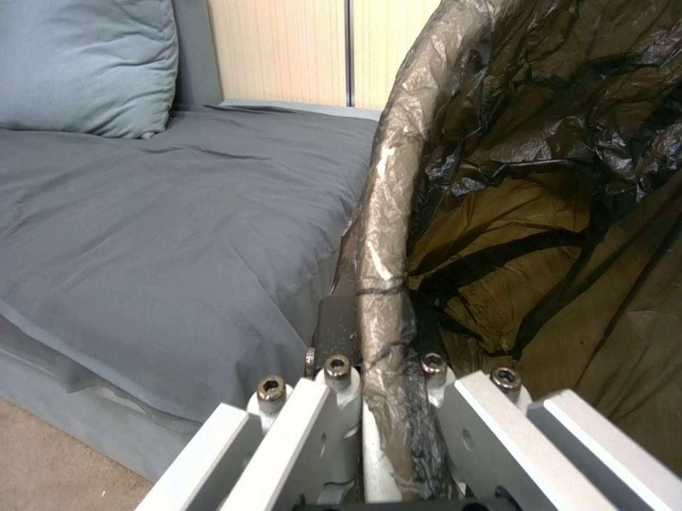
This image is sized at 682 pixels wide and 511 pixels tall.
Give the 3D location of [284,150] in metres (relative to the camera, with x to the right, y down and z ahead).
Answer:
(-0.114, -0.170, 0.726)

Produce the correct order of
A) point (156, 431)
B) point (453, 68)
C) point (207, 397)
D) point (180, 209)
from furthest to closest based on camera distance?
1. point (180, 209)
2. point (156, 431)
3. point (207, 397)
4. point (453, 68)

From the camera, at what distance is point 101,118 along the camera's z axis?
0.843 meters

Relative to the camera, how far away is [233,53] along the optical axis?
1.078 metres

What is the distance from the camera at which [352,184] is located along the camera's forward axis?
2.113 ft

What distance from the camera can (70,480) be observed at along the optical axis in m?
0.579

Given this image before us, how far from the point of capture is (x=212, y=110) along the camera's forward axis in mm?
1003

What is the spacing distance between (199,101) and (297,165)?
1.790 ft

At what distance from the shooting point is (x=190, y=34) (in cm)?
98.7

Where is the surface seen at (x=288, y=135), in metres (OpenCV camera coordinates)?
(-0.119, -0.218, 0.814)

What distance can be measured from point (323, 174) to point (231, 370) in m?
0.359

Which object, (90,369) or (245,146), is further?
(245,146)

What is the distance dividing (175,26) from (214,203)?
0.610 m

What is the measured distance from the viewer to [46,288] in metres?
0.409

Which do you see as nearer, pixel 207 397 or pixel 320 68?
pixel 207 397

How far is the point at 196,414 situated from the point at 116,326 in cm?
11.3

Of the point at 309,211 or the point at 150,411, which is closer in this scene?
the point at 150,411

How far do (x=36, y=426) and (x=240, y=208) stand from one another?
1.728 ft

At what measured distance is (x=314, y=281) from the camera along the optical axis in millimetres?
484

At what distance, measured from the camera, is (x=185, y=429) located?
1.290 ft

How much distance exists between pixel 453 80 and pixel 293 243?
370 mm

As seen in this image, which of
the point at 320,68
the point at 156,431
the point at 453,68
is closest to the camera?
the point at 453,68

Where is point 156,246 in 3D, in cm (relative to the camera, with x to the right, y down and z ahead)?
(-24.3, -1.3, 46.3)
